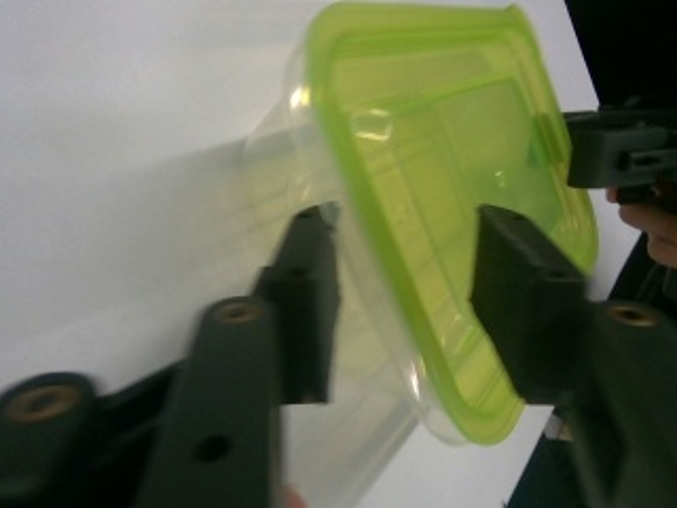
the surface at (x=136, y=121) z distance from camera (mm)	117
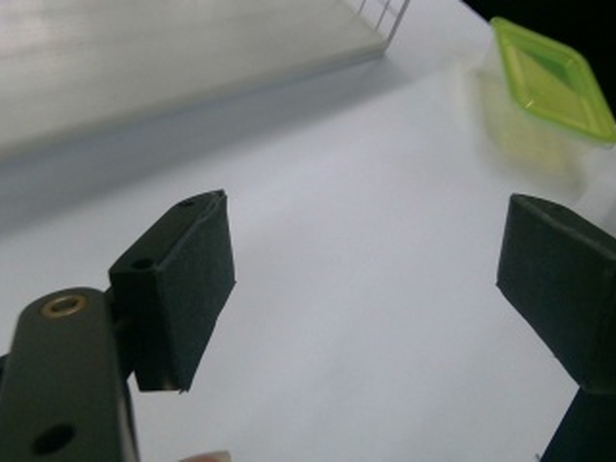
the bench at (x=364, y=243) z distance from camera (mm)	270
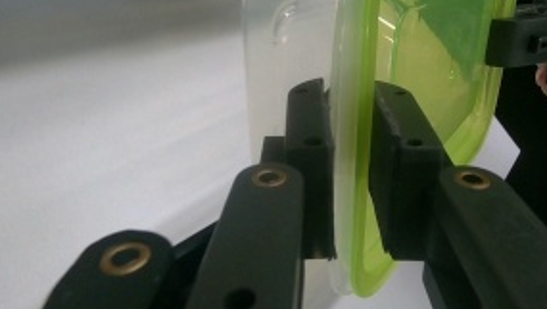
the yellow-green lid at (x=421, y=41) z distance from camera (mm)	181
